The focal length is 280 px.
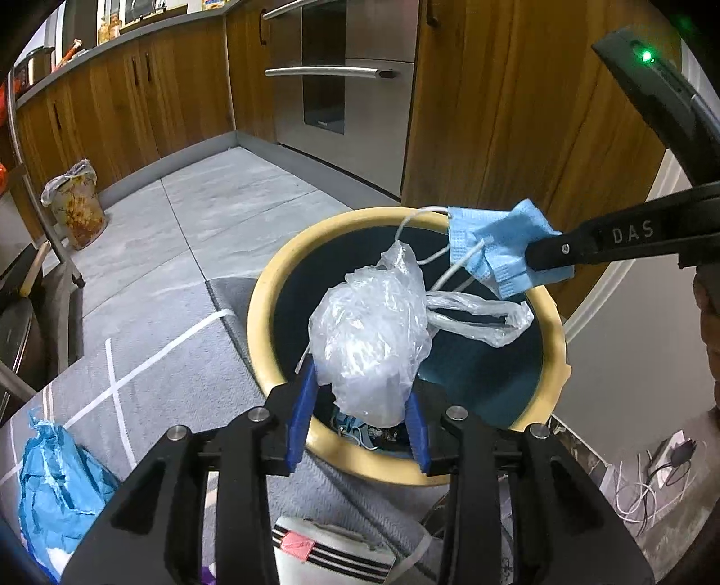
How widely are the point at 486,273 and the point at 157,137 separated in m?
1.41

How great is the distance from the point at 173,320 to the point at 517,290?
28.9cm

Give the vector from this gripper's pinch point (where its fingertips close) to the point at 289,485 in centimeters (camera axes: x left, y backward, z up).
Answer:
(4.2, -1.2, -8.6)

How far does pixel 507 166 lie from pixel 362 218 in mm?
287

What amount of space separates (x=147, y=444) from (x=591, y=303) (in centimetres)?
50.1

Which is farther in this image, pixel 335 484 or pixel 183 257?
pixel 183 257

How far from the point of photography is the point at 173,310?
0.23 meters

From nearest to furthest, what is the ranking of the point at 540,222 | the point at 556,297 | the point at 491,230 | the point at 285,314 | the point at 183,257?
the point at 540,222
the point at 491,230
the point at 285,314
the point at 556,297
the point at 183,257

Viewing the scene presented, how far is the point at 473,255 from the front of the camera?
176 millimetres

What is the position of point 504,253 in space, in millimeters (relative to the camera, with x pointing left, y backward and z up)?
(-99, -165, 28)

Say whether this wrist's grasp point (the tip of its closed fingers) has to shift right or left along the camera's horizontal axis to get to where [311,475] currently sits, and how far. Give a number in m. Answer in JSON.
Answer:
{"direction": "left", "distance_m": 0.028}

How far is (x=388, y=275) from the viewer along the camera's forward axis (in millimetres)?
121

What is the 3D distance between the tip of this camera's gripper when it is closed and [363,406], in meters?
0.03

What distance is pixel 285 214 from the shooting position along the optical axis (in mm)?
756

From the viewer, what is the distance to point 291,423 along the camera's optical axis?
0.239ft

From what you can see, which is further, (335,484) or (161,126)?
(161,126)

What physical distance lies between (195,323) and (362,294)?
0.19 metres

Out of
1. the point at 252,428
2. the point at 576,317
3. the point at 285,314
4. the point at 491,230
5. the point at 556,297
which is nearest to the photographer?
the point at 252,428

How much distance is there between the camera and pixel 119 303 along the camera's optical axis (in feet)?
1.70

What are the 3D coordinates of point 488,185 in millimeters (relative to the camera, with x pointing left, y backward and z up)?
(-230, -414, 190)

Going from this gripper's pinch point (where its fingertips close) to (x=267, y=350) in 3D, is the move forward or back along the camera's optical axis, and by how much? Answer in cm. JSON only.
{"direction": "forward", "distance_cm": 4.4}

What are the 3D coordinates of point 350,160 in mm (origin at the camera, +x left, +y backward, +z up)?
(16, -660, 349)

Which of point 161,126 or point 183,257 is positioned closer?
point 183,257

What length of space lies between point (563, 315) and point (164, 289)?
34.04 inches

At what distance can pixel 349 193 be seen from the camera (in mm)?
745

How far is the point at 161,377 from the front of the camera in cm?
18.5

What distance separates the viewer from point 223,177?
959 millimetres
